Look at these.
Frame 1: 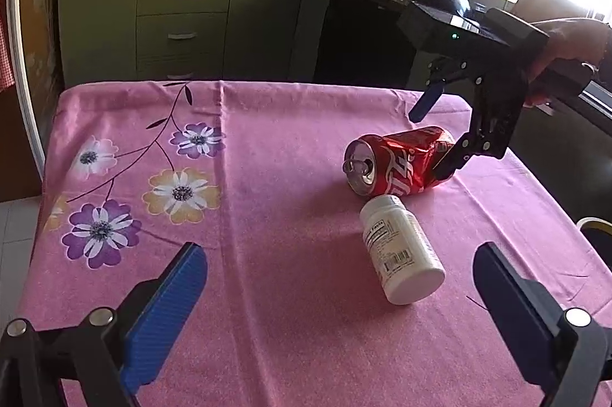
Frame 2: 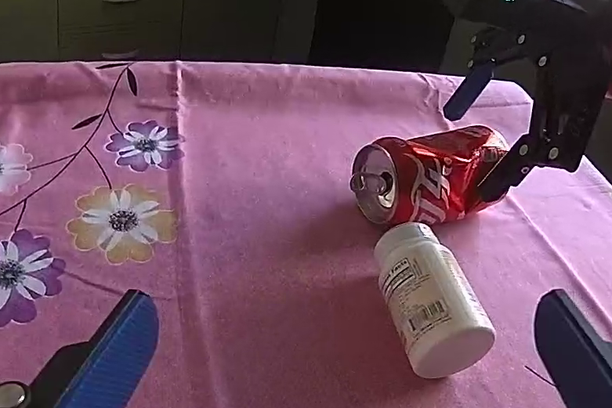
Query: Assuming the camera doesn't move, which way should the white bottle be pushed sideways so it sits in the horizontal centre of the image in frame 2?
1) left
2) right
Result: 1
